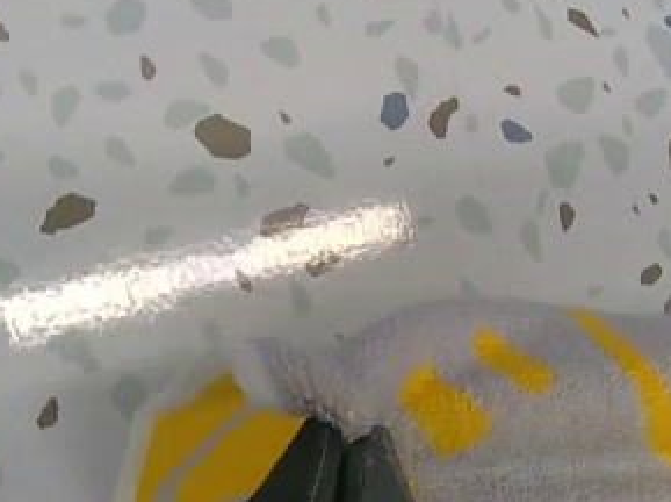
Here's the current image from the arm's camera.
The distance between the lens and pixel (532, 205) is 384 millimetres.
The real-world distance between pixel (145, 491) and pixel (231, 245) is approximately 91 millimetres.
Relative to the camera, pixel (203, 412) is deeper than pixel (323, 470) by 197 millimetres.
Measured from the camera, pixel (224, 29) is 341 millimetres away.
